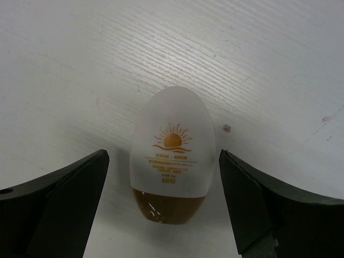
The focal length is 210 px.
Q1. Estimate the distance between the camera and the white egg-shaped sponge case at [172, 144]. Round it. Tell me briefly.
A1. Looks like 14 centimetres.

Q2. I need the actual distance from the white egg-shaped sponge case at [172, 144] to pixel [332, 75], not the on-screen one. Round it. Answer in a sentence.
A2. My estimate is 13 centimetres.

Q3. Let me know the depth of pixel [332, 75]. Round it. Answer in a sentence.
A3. That's 15 centimetres.

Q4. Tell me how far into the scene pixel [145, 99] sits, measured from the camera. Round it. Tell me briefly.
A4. 16 centimetres, roughly.

